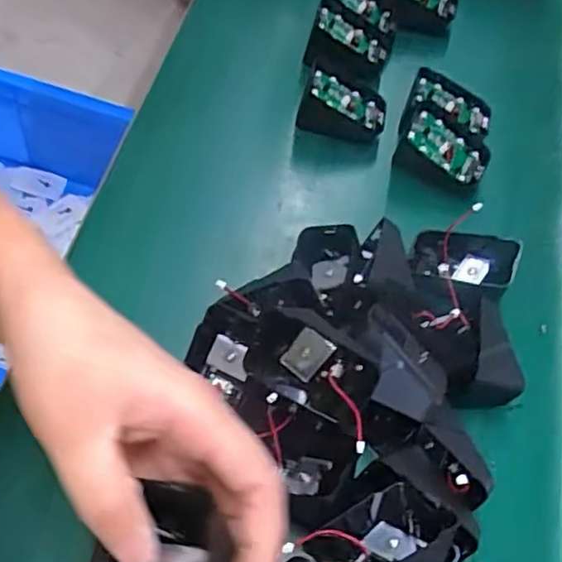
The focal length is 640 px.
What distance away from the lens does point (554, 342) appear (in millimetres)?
451

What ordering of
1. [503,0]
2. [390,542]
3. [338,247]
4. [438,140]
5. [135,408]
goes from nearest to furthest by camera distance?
[135,408] → [390,542] → [338,247] → [438,140] → [503,0]

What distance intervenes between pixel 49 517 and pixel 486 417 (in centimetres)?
27.6

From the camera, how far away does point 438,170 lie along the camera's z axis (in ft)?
1.706

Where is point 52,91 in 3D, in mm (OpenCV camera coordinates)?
(-289, -232, 828)

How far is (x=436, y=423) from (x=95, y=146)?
63.5 centimetres

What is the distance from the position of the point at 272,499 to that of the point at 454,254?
303mm

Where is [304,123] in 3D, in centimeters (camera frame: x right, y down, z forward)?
(1.7, -12.3, 54.9)

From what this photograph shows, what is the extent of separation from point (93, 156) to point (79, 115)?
0.051 metres

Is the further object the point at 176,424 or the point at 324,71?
the point at 324,71

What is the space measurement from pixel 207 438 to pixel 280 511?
3.6 cm

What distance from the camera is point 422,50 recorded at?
2.148 feet

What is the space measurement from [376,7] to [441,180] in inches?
7.83

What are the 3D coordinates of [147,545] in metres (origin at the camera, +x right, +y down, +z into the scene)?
(-0.044, 0.087, 0.198)

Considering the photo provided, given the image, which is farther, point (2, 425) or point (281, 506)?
point (2, 425)

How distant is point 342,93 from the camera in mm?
538

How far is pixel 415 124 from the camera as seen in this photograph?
513 mm

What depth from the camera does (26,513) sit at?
1.100 ft

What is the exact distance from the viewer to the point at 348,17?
0.596 m

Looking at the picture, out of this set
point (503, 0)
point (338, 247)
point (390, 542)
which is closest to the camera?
point (390, 542)

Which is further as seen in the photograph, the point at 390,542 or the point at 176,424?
the point at 390,542

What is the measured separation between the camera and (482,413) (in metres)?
0.410

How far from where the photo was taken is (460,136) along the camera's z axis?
0.533 m
